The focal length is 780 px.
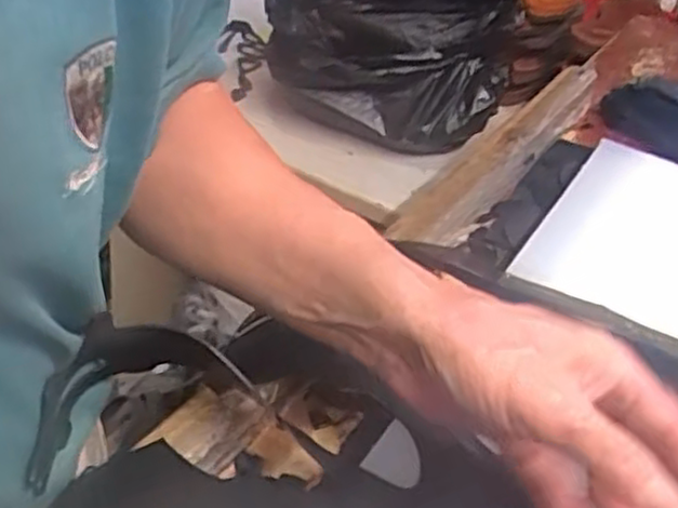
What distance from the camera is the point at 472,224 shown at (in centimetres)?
63.4

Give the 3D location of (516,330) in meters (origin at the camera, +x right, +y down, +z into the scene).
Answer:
(0.071, 0.031, 0.320)

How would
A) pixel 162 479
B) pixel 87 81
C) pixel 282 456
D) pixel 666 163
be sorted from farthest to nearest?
1. pixel 666 163
2. pixel 282 456
3. pixel 162 479
4. pixel 87 81

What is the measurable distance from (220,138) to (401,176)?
2.147 ft

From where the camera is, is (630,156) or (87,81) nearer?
(87,81)

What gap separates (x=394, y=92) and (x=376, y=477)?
716 mm

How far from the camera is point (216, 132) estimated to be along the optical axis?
407 millimetres

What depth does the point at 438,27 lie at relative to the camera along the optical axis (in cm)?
110.8

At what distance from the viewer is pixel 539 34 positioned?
1.207 m

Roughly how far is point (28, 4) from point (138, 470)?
231 millimetres

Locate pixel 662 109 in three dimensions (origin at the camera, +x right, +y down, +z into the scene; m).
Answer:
(0.298, -0.133, 0.739)

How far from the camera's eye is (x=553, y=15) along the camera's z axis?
46.76 inches

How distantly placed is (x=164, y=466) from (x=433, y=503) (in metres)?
0.130

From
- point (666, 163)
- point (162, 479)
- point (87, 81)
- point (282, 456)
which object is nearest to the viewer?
point (87, 81)

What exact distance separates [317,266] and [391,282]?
0.038m

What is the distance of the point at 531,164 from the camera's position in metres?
0.716

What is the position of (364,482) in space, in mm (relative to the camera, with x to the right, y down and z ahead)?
(13, 112, 388)

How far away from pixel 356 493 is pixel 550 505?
0.089m

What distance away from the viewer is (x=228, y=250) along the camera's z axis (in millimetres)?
390

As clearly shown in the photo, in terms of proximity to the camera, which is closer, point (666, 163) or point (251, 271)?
point (251, 271)

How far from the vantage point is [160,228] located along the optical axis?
0.412 m

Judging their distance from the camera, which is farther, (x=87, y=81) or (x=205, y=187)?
(x=205, y=187)

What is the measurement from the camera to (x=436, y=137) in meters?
1.030
